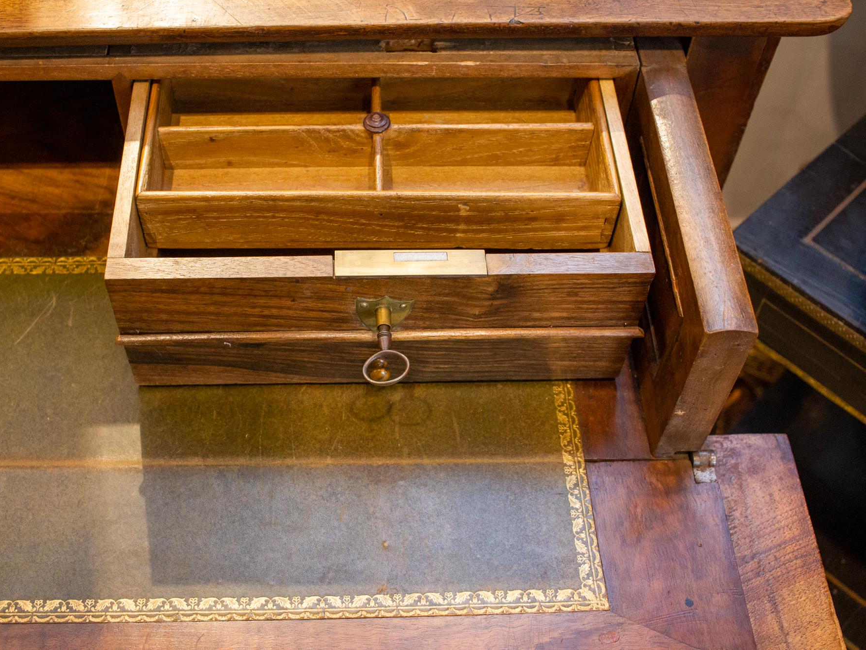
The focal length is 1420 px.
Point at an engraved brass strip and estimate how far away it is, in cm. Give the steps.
Location: (409, 263)
Edges: (333, 263), (484, 261)
Size in the image = √((484 - 333)² + (263 - 261)²) = 151 px
Physical size ≈ 7.5 cm
Depth = focal length × physical size / size in the image = 1420 × 7.5 / 151 = 70.5 cm
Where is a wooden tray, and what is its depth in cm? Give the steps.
Location: (379, 175)
Edges: (140, 164), (614, 164)
Size in the image = 614 - 140 = 474 px
Physical size ≈ 26.3 cm
Depth = focal length × physical size / size in the image = 1420 × 26.3 / 474 = 78.8 cm
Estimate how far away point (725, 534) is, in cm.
74.2
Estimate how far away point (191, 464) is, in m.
0.764
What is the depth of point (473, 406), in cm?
78.4
